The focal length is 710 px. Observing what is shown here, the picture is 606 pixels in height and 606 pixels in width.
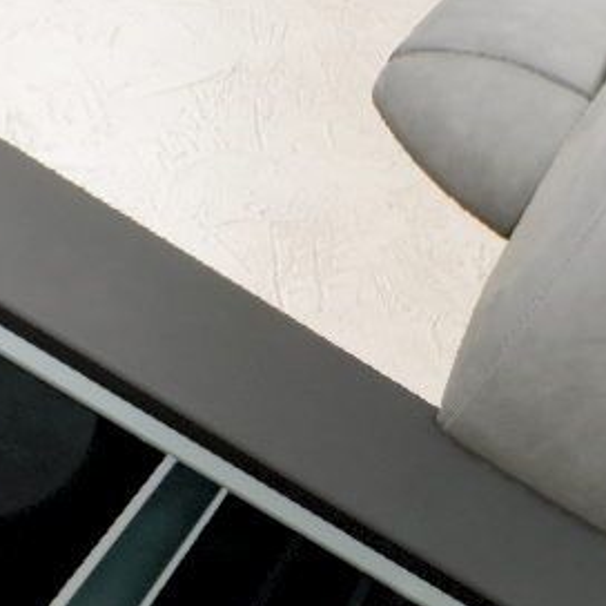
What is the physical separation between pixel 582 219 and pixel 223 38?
46.0 inches

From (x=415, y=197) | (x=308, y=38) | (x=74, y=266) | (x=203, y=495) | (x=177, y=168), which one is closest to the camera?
(x=203, y=495)

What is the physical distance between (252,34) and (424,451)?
1203 mm

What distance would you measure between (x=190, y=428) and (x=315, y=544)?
0.30 metres

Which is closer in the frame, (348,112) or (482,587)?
(482,587)

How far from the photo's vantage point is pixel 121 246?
141cm

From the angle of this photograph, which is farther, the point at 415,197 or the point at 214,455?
the point at 415,197

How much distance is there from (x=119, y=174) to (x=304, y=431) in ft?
2.19

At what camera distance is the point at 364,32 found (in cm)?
212

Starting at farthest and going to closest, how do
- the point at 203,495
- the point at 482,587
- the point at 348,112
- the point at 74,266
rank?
the point at 348,112
the point at 74,266
the point at 203,495
the point at 482,587

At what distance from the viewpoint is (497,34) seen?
5.90 ft

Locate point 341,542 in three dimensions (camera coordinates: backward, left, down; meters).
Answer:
(-1.22, -0.07, 0.43)

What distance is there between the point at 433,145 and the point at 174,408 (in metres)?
0.89

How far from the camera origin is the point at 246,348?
1.34 m

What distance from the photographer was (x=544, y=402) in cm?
113

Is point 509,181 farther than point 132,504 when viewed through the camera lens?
Yes

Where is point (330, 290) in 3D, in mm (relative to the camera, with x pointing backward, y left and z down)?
(-1516, -65, -16)

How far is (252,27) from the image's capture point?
198 centimetres

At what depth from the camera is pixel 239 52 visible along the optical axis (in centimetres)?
191

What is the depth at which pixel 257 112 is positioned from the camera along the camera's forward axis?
179 centimetres

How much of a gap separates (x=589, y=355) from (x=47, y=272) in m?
0.93

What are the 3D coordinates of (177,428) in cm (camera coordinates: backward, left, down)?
(-128, 22, 23)

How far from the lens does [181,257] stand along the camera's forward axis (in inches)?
56.3
